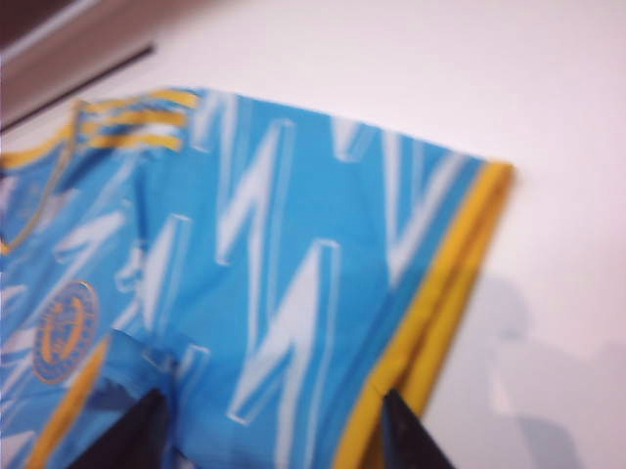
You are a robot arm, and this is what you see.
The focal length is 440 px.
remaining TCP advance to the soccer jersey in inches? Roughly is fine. 6
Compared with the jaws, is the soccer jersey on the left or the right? left
